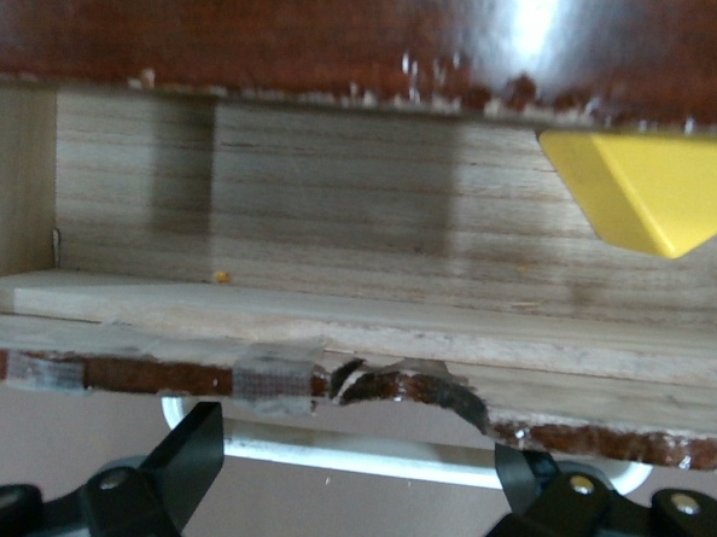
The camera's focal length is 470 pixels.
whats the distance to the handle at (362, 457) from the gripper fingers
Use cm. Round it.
I estimate 1 cm.
